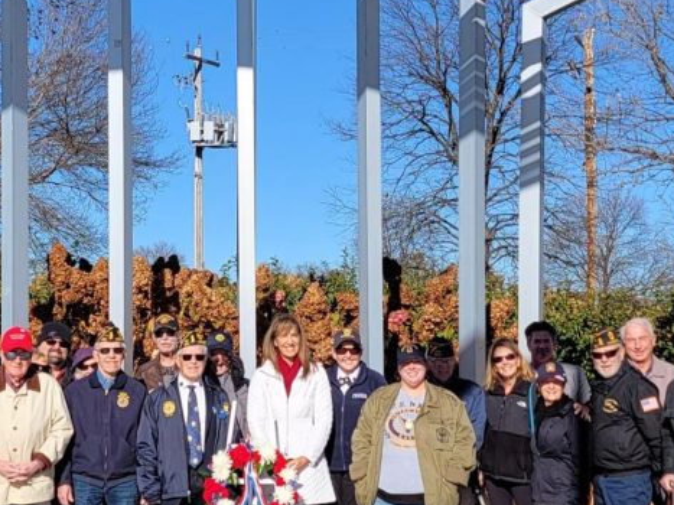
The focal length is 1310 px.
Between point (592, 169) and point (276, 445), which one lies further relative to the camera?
point (592, 169)

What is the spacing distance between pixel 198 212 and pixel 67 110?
13197mm

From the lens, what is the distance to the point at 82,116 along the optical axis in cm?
2581

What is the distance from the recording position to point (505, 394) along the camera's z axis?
26.9ft

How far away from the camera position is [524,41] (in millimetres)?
10504

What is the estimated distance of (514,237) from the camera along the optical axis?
25.6m

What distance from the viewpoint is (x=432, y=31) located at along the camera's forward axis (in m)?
26.4

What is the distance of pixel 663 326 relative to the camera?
39.7ft

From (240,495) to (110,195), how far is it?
12.2ft

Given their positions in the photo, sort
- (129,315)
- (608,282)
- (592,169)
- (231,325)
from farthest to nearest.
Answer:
(608,282) → (592,169) → (231,325) → (129,315)

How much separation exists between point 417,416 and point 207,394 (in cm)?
128

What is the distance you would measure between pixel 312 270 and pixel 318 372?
7.63 meters

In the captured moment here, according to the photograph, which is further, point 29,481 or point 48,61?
point 48,61

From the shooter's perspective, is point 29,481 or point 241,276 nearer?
point 29,481

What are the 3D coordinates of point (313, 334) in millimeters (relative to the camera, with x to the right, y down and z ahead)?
(-222, 778, 12416)

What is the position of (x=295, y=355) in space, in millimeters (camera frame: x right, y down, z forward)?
(-252, 620, 7804)

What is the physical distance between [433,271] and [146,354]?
1428cm

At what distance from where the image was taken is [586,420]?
7954 mm

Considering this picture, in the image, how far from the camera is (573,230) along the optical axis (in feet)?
96.7

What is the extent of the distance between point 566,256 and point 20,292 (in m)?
21.2

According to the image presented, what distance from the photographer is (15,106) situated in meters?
10.4

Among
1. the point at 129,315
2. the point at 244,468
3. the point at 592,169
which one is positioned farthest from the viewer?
the point at 592,169

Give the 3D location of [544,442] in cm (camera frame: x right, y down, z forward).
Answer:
(125, 115, 788)
